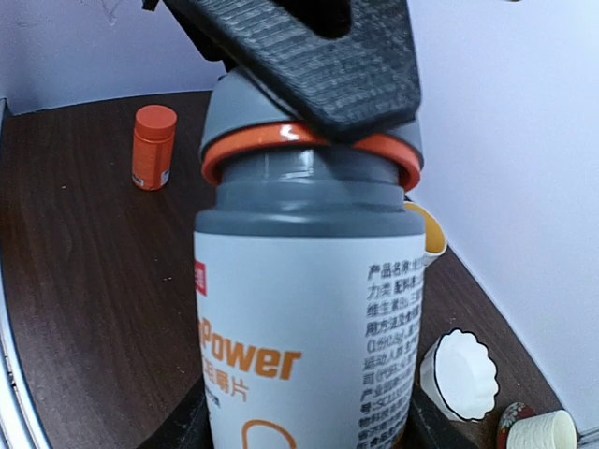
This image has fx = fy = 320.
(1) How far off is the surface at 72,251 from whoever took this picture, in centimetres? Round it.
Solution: Around 30cm.
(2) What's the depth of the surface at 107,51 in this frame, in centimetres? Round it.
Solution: I'd say 46cm.
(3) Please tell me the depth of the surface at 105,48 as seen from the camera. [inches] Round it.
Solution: 18in.
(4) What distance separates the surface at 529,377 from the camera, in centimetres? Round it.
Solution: Maybe 46cm.
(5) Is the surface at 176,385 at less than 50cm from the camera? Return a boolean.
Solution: True
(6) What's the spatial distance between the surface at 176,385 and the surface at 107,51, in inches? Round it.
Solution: They're about 22in apart.
